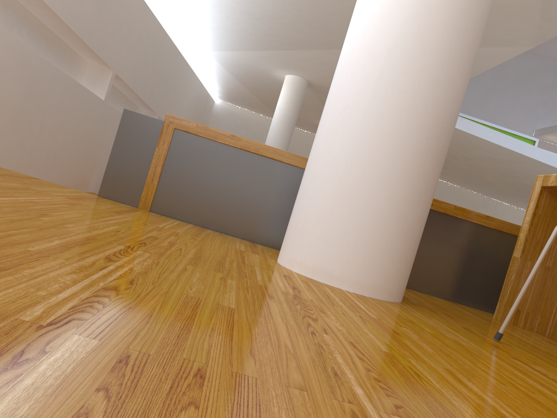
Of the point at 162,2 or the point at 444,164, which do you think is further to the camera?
the point at 444,164

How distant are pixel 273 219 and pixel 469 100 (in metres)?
12.8

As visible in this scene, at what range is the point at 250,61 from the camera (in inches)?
333

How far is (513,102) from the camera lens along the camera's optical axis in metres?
13.5

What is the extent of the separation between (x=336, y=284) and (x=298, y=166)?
765mm

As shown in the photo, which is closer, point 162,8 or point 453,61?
point 453,61

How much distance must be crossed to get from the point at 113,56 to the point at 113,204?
8.23 ft

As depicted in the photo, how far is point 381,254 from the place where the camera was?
1.41m

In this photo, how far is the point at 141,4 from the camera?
4.20 metres

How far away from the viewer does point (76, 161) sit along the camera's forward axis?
3.78 m

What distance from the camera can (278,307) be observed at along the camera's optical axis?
0.87m

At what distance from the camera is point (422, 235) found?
6.93ft

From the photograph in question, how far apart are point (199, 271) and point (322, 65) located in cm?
717

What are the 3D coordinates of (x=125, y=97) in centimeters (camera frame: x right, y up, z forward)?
(-169, 123, 534)

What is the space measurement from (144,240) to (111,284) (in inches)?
20.2

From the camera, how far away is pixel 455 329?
1282 mm

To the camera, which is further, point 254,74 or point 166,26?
point 254,74

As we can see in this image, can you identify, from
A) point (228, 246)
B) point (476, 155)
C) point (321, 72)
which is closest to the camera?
point (228, 246)

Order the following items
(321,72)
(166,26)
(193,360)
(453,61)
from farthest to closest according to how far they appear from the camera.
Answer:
(321,72), (166,26), (453,61), (193,360)

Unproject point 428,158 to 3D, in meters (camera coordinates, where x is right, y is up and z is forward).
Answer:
(0.45, 0.15, 1.44)

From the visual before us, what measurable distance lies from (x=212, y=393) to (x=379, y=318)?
2.39ft

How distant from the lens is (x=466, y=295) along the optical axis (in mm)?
2135

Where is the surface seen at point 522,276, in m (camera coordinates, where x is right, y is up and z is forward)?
(0.96, -0.27, 1.89)
